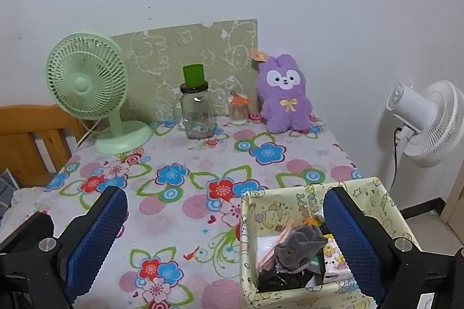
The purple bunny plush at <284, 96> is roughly 12.6 centimeters across.
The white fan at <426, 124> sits 61.9 centimeters from the camera.
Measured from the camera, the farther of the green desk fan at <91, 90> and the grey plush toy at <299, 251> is the green desk fan.
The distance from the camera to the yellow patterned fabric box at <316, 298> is 19.0 centimeters.
